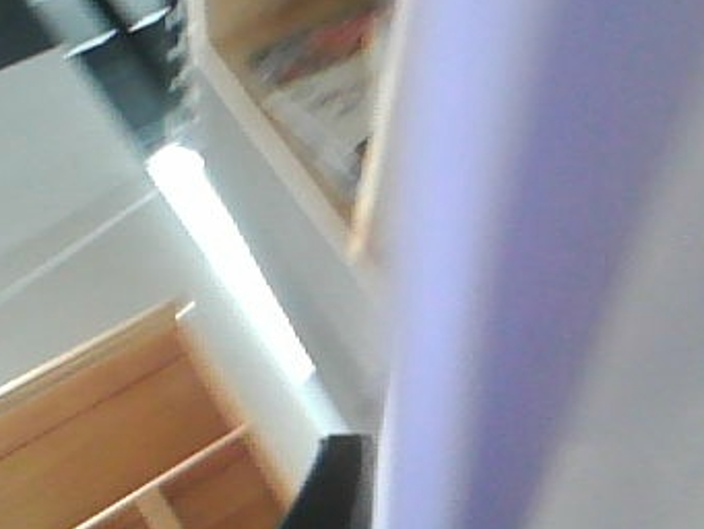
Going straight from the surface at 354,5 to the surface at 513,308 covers 1.285 m.
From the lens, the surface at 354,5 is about 1.407 m away.
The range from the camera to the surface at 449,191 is 0.323 m.
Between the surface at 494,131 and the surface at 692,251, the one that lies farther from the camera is the surface at 692,251.
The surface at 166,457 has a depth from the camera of 1.681 m.
